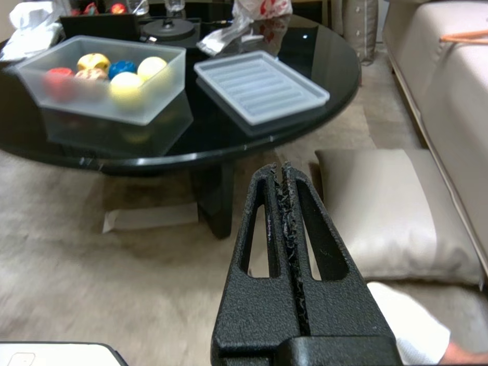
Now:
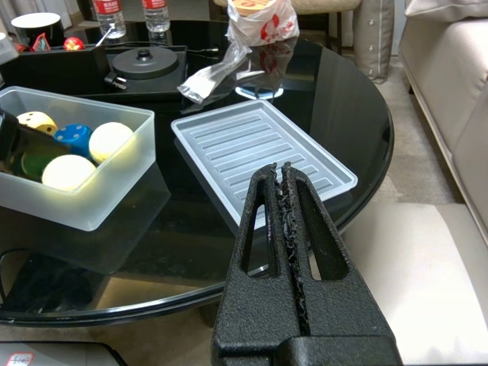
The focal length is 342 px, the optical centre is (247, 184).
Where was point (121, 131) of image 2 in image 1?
[159, 62]
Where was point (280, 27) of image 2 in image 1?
[276, 5]
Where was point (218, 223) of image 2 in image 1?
[231, 120]
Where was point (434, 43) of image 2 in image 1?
[408, 23]
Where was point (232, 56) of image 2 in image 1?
[238, 24]
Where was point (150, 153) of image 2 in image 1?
[180, 83]
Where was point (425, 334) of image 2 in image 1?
[388, 232]
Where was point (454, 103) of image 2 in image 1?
[421, 69]
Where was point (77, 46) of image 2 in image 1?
[121, 10]
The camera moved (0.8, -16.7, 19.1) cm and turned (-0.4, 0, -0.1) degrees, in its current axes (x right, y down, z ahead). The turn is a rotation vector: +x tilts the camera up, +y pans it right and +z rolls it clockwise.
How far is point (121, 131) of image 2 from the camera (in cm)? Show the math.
Same point in image 1: (159, 62)
Lens distortion: small
With the camera's turn undone = (159, 62) rotated by (0.4, 0, 0.1) degrees = (159, 59)
Disparity in y = 59 - 131 = -72 px
Pixels from centre = 59 - 184 = -125 px
Depth = (focal length × move down - pixels from centre × move ahead) / disparity = (342 × (-16.7) - (-125) × 19.1) / (-72) = (-5711.4 - (-2387.5)) / (-72) = -3323.9 / (-72) = 46.2 cm
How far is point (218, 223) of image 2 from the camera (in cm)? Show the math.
Same point in image 1: (231, 120)
Lens distortion: small
With the camera's turn undone = (231, 120) rotated by (0.4, 0, 0.1) degrees = (231, 117)
Disparity in y = 117 - 223 = -106 px
Pixels from centre = 117 - 184 = -67 px
Depth = (focal length × move down - pixels from centre × move ahead) / disparity = (342 × (-16.7) - (-67) × 19.1) / (-106) = (-5711.4 - (-1279.7)) / (-106) = -4431.7 / (-106) = 41.8 cm
